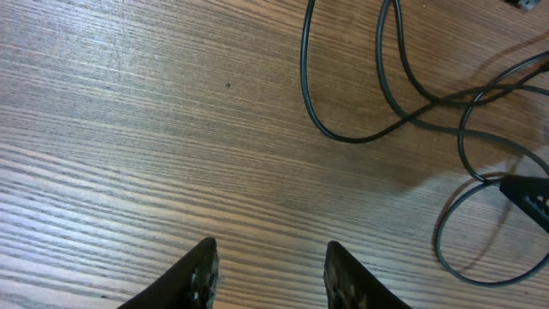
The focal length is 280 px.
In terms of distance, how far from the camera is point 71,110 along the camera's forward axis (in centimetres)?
17.6

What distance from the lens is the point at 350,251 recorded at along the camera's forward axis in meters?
0.23

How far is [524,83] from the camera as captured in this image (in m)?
0.23

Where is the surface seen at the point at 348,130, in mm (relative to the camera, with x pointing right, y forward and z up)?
(55, 209, 18)

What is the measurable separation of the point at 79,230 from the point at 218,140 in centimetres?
11.7

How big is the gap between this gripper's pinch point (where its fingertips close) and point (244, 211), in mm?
117

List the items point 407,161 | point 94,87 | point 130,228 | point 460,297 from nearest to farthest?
point 94,87 → point 130,228 → point 407,161 → point 460,297

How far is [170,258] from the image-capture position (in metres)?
0.21

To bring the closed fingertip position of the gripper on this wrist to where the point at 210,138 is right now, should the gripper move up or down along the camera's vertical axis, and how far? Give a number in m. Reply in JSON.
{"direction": "up", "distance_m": 0.045}

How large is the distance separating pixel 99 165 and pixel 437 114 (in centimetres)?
25.1

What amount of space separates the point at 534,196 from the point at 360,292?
19.3 centimetres

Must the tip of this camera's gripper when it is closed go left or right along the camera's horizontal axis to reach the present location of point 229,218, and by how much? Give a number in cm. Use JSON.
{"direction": "left", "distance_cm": 3.3}

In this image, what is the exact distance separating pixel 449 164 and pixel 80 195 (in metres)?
0.28

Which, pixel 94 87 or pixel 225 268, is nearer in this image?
pixel 94 87

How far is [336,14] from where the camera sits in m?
0.19

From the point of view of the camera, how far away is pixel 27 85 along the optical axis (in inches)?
6.68

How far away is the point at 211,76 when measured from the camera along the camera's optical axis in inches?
7.30

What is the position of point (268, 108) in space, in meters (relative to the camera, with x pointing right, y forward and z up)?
(-0.004, 0.196, 0.033)

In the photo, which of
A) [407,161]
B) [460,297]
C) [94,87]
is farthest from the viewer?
[460,297]

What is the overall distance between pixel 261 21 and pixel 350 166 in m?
0.12

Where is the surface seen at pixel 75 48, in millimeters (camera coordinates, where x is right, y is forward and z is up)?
(-123, 169, 66)

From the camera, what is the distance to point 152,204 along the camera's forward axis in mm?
198

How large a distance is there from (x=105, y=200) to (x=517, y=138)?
13.01 inches

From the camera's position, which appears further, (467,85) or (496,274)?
(496,274)

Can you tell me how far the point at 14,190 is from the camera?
181 mm

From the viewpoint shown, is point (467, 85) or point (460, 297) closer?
point (467, 85)

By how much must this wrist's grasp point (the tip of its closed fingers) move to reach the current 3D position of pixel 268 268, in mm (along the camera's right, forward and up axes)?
(-5, 129, -57)
